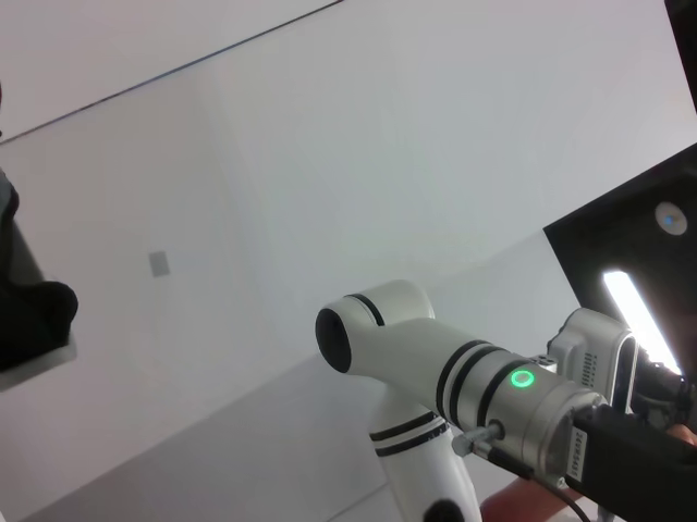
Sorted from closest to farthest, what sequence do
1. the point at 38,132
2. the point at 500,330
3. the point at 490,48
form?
the point at 38,132
the point at 490,48
the point at 500,330

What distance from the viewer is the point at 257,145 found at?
31.01 inches

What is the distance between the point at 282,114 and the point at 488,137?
0.278m

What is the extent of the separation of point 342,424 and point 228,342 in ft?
1.248

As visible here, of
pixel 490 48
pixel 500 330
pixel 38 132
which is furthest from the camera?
pixel 500 330

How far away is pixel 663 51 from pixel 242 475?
2.947 ft

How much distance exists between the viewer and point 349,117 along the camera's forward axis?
2.682 ft

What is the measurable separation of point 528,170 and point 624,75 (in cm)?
19.9

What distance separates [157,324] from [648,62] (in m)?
0.758

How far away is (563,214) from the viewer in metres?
0.925

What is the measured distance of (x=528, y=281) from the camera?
60.12 inches

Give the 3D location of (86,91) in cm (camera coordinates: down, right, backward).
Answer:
(-18.6, -27.3, -71.7)

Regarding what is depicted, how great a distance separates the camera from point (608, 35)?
91.8 cm

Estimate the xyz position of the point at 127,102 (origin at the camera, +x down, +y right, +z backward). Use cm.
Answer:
(-17.9, -23.5, -73.8)

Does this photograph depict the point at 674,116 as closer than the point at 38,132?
No

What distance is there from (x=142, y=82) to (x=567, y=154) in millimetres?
563

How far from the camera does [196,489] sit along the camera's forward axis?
1042 millimetres

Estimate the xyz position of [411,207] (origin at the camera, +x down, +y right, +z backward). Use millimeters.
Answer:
(-75, 90, -856)

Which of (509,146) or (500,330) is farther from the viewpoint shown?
(500,330)

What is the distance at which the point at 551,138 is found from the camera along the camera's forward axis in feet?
2.977

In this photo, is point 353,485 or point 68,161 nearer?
point 68,161

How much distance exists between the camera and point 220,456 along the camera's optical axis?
104.4 centimetres

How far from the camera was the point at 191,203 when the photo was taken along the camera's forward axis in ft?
2.534
